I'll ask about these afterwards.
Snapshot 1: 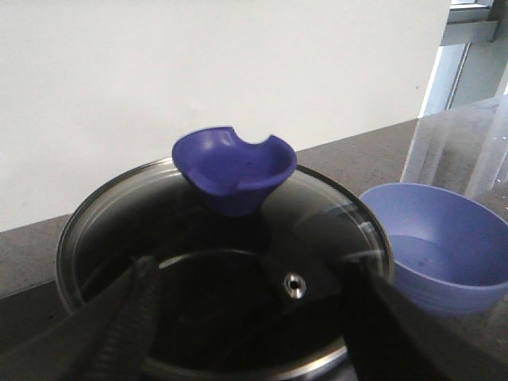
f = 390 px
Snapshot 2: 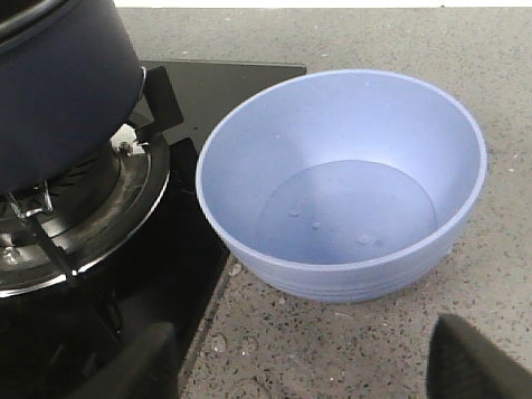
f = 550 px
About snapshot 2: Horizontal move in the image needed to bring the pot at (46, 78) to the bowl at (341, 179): right.
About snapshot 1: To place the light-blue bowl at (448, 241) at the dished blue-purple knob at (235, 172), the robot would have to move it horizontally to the left in the image.
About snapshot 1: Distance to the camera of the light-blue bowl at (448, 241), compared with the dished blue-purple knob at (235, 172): farther.
